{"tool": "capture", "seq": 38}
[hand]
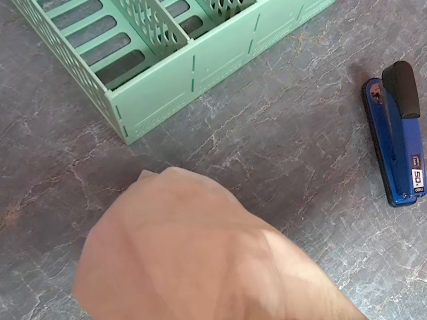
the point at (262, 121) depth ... 383 millimetres
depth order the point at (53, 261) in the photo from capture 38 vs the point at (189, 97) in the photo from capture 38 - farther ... The point at (189, 97) in the photo from capture 38
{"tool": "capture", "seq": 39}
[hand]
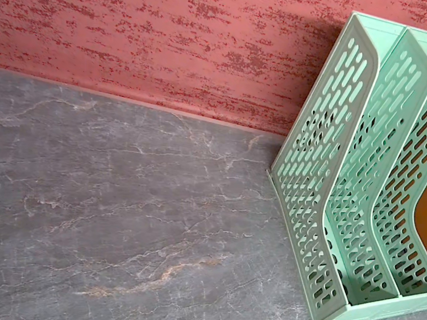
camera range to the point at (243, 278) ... 439 millimetres
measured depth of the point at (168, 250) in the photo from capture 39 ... 444 millimetres
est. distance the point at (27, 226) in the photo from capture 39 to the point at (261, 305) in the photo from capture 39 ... 299 millimetres
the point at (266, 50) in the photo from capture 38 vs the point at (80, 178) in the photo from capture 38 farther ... The point at (266, 50) in the photo from capture 38
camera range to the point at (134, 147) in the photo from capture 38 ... 360 millimetres
